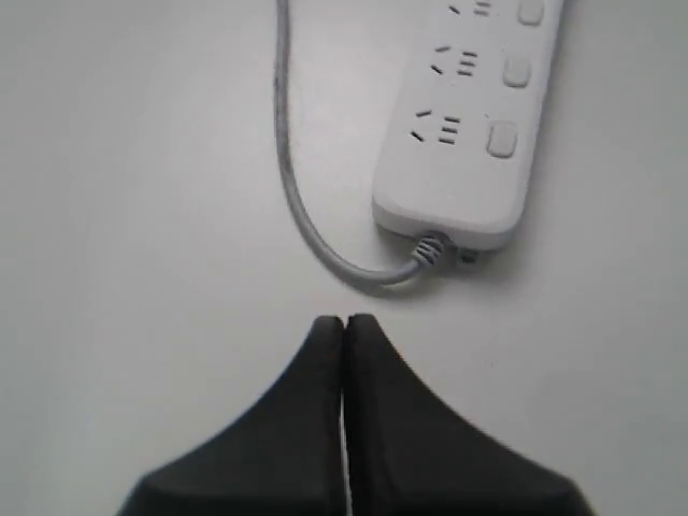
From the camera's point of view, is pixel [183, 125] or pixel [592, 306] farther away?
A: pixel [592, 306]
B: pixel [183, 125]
B: pixel [183, 125]
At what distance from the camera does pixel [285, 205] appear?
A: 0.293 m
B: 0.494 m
A: 0.293 m
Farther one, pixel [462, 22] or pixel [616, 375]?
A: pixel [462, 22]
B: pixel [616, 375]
A: pixel [462, 22]
